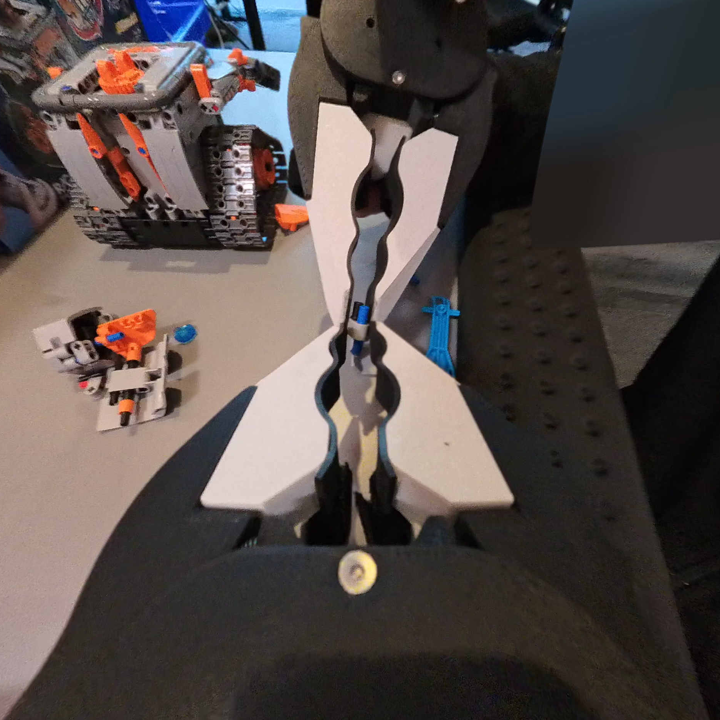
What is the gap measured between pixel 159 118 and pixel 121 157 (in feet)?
0.184

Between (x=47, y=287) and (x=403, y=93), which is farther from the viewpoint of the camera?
(x=47, y=287)

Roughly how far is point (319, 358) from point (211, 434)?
4.2cm

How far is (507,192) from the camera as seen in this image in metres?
0.280

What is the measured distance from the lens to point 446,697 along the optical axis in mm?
38

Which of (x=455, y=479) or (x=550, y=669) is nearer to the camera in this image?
(x=550, y=669)

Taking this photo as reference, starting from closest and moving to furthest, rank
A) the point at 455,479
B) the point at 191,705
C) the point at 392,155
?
the point at 191,705, the point at 455,479, the point at 392,155

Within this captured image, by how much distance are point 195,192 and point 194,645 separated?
26.6 cm

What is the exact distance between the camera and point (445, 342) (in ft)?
0.722

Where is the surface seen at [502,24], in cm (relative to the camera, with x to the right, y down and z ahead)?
(25.8, -60.6, 55.4)

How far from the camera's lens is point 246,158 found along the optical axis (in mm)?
240

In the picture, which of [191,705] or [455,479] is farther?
[455,479]

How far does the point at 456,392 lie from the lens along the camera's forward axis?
92 mm

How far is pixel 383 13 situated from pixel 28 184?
1.172 ft

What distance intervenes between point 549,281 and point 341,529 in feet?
0.741

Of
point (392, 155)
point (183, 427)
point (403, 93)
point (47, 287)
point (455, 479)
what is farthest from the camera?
point (47, 287)

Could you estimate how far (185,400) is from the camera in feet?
0.699

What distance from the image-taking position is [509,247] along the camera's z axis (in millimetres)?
252

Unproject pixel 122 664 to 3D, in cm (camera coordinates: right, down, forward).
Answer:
(-3.1, 4.0, 4.1)

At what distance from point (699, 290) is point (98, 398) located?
1.429ft

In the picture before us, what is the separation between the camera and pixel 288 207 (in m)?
0.294

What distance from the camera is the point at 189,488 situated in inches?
2.60

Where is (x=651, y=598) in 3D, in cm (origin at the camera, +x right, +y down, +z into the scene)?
(13.1, 10.7, 13.9)
